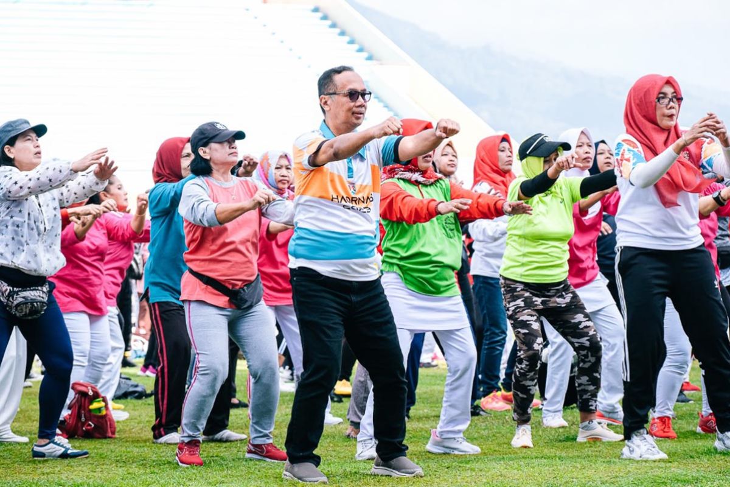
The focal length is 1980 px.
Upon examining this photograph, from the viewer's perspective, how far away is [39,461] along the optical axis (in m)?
12.6

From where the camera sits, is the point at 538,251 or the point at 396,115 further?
the point at 396,115

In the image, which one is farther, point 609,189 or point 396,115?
point 396,115

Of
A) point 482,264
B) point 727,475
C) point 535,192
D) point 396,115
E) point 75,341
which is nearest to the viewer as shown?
point 727,475

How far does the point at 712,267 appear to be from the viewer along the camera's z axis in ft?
38.6

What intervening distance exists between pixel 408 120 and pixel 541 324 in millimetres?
3249

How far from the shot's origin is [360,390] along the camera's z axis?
14976mm

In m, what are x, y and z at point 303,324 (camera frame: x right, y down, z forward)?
(-0.33, 0.44, 10.77)

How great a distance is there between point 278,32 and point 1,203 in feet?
166

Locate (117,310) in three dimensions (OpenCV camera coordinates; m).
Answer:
(-2.35, 0.64, 18.80)

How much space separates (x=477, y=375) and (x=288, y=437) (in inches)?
347

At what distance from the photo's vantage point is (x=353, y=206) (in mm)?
10817

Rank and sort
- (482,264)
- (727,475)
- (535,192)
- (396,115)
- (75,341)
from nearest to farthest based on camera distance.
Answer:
(727,475), (535,192), (75,341), (482,264), (396,115)

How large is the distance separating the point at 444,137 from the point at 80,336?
6555 mm

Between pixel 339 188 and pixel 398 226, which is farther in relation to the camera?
pixel 398 226

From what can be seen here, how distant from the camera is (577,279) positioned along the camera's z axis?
15.6m

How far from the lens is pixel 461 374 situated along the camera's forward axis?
42.7ft

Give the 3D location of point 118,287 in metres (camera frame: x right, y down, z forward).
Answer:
(-2.27, 0.41, 18.21)

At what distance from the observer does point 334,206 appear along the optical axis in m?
10.8

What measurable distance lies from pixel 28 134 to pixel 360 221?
2.97 m

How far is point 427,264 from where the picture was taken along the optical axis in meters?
13.0

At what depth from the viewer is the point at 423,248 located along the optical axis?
12970 mm

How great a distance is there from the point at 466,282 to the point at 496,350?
0.74m
